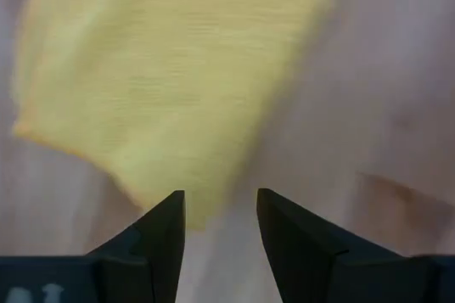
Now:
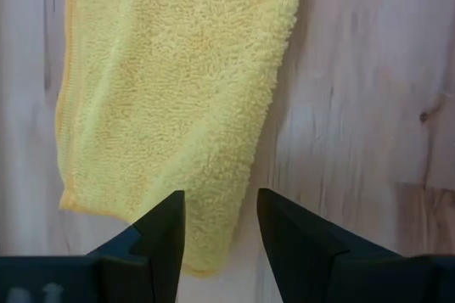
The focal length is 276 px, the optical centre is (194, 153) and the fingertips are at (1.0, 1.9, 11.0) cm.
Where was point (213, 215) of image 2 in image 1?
[205, 184]
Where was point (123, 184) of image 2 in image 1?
[100, 123]
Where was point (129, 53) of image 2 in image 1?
out of view
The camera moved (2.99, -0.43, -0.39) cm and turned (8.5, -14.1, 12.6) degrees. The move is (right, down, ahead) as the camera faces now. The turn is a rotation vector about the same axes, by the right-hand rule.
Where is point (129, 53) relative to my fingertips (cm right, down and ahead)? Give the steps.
Same point in image 1: out of view, so can't triangulate
Depth by eye ≈ 14.7 cm
Right of the camera = (x − centre x) × depth ÷ focal length = (129 − 194) × 14.7 ÷ 276 = -3.5 cm
Down from the camera = (y − centre y) × depth ÷ focal length = (53 − 153) × 14.7 ÷ 276 = -5.3 cm
Offset = (right, down, depth) − fingertips = (-3.5, -5.3, 14.7) − (1.0, 1.9, 11.0) = (-4.5, -7.2, 3.7) cm
Between the fingers? no
